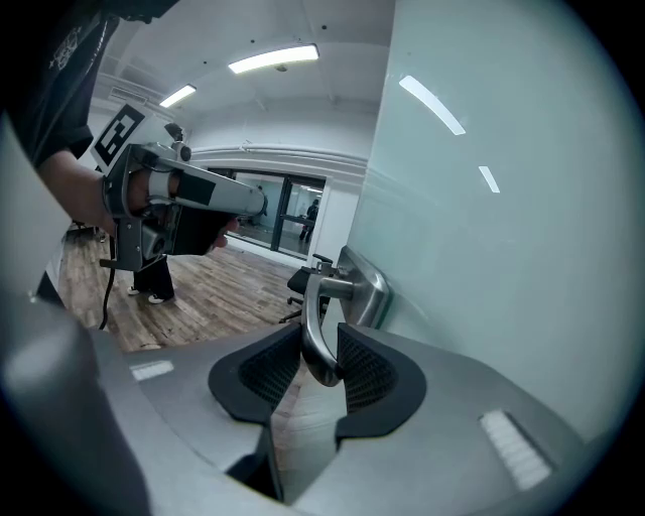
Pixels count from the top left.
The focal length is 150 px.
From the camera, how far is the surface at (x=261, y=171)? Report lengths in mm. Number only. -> 2773
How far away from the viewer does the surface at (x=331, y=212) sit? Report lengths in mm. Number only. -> 2478
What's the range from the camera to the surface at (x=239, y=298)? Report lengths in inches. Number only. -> 56.0
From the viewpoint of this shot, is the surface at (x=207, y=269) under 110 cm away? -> no
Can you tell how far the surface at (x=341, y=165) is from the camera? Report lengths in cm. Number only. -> 225.9
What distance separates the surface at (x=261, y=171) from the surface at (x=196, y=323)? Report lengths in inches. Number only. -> 113.4
